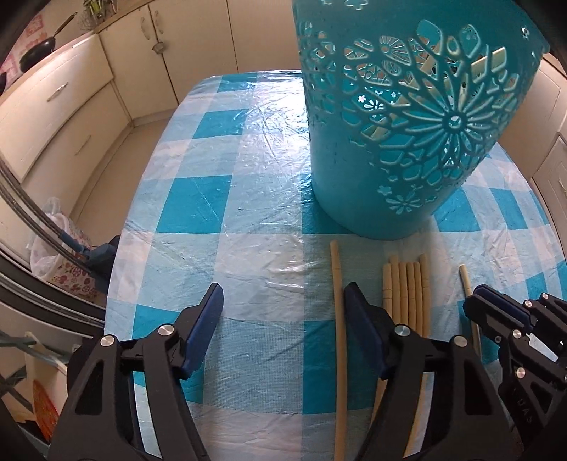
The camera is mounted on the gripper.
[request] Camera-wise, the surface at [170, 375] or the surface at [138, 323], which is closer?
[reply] surface at [170, 375]
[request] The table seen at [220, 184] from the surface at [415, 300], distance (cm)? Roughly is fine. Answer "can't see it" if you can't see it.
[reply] 16
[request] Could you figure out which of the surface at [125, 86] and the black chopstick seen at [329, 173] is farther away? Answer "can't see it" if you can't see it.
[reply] can't see it
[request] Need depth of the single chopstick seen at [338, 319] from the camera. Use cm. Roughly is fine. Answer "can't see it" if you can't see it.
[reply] 11
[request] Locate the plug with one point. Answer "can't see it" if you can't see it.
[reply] can't see it
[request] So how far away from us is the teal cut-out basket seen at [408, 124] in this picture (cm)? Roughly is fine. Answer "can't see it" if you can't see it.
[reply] 6
